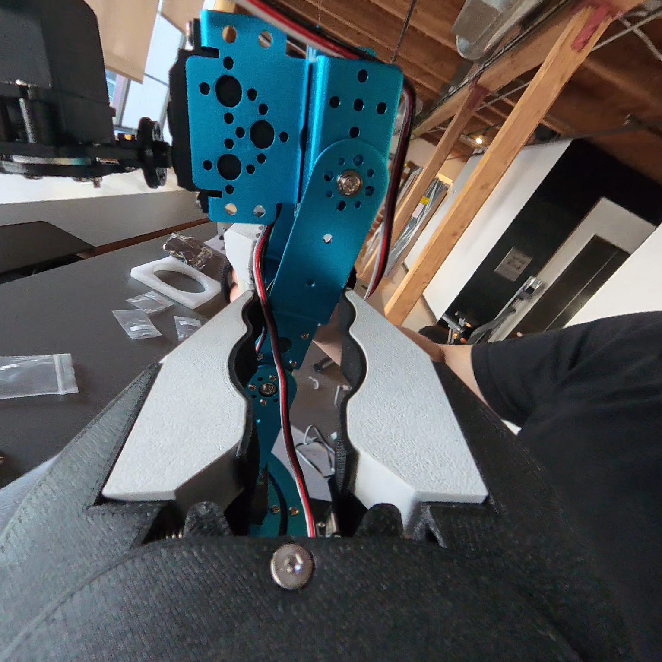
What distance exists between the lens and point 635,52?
3.346m

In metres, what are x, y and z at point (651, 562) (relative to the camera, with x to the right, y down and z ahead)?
(0.202, 0.146, 0.243)

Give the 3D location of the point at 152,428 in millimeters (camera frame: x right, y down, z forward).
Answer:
(-39, 21, 73)

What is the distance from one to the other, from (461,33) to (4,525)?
13.975ft

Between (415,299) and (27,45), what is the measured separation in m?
3.239

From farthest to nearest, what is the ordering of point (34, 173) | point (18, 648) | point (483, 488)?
point (34, 173) → point (483, 488) → point (18, 648)

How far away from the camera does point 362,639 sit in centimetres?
4.5

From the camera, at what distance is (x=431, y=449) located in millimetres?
74

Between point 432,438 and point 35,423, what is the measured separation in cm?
34.6

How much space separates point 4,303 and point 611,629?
51.7cm

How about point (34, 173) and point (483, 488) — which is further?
point (34, 173)

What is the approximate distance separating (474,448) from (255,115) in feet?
0.357

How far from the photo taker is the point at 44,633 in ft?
0.138

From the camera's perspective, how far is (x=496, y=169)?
108.00 inches

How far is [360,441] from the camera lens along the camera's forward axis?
0.074 meters

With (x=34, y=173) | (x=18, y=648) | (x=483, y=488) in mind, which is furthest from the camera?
(x=34, y=173)

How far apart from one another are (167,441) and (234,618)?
3.7 centimetres

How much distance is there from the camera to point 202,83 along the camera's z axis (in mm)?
99

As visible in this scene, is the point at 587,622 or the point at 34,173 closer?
the point at 587,622

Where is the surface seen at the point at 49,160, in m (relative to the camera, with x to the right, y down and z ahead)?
(-0.079, -0.048, 0.090)

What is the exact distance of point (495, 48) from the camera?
3.993 meters

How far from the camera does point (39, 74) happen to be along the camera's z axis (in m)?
0.082

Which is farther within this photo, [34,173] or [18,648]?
[34,173]
